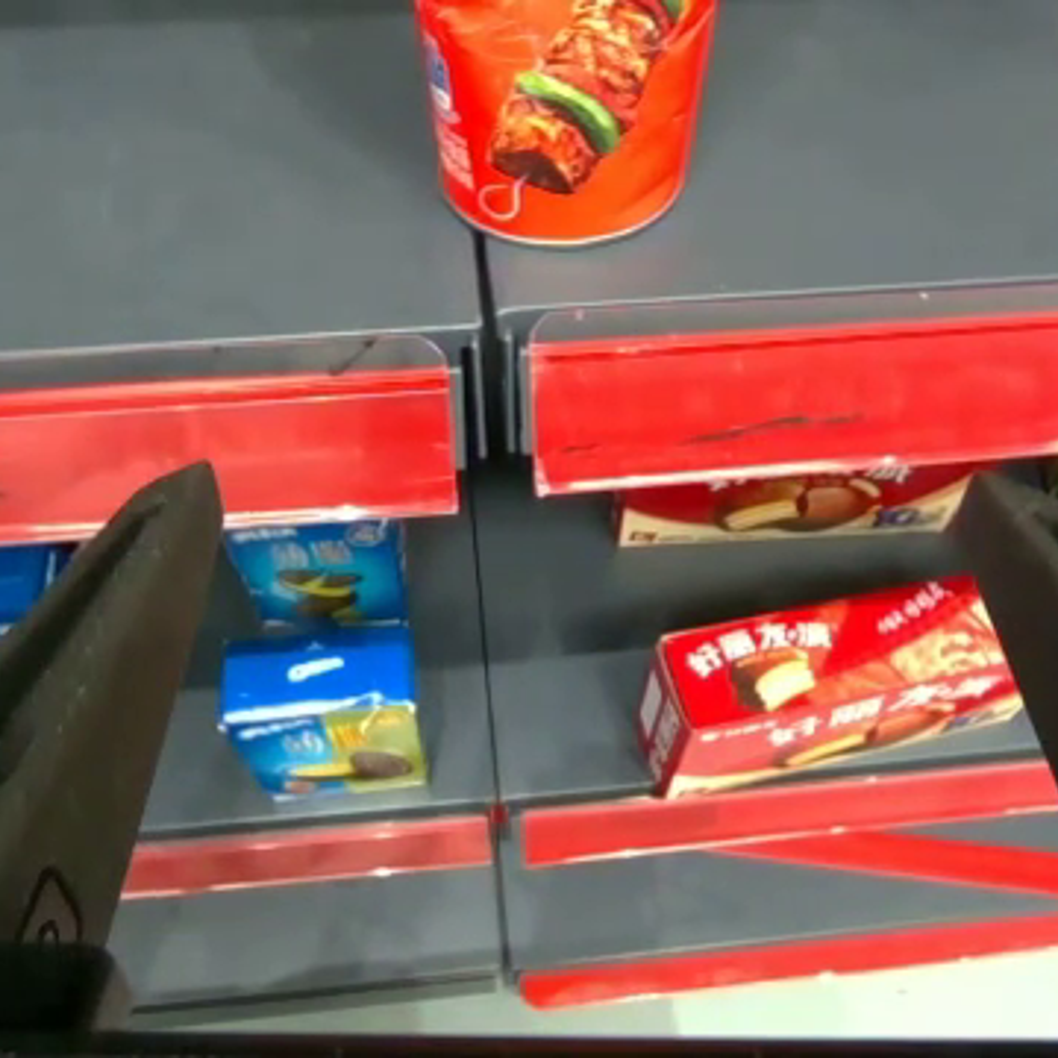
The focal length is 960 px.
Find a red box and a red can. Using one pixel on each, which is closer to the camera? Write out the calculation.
Red box: at (809, 686), depth ≈ 52.7 cm
Red can: at (562, 74), depth ≈ 23.0 cm
Compare the depths: 23.0 < 52.7
Answer: red can
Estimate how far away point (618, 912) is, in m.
0.923
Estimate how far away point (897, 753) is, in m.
0.610
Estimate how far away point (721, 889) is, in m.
0.936
